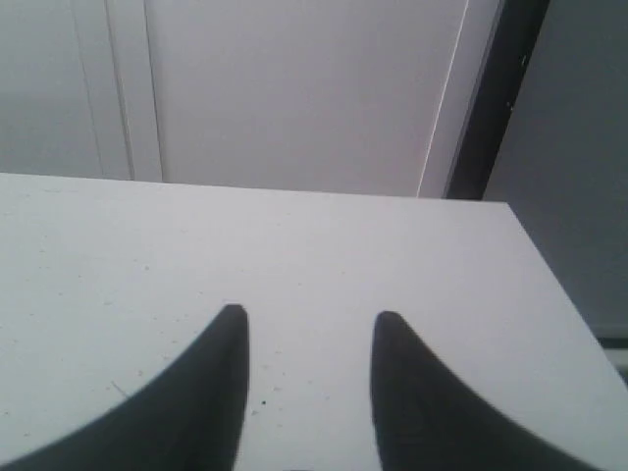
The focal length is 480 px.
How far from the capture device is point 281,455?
0.292m

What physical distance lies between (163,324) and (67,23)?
681mm

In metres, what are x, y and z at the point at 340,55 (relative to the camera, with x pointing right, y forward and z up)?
(0.051, 0.880, 0.289)

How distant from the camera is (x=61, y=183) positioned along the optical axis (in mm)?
521

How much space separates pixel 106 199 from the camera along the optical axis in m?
0.501

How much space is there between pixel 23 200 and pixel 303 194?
0.933 feet

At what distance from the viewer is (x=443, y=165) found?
101.7cm

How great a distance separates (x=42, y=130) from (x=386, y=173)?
68.0 cm

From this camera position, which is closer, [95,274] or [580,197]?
[95,274]

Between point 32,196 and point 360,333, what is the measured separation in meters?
0.361

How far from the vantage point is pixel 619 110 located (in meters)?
0.574

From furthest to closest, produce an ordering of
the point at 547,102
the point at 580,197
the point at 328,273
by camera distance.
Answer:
the point at 547,102
the point at 580,197
the point at 328,273

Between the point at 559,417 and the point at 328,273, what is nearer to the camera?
the point at 559,417

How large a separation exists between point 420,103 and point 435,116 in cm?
4.1

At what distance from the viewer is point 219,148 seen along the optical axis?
974 millimetres

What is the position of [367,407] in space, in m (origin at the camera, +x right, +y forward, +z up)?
(0.036, 0.321, -0.127)

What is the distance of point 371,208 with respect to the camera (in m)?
0.522

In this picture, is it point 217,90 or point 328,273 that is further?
point 217,90

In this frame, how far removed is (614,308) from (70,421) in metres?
0.553

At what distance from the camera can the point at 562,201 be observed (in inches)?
26.54

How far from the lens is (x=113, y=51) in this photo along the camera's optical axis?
85.7 centimetres

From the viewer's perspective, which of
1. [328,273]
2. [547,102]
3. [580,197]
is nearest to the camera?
[328,273]

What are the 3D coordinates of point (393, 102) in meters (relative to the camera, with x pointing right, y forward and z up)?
(0.156, 0.936, 0.217)
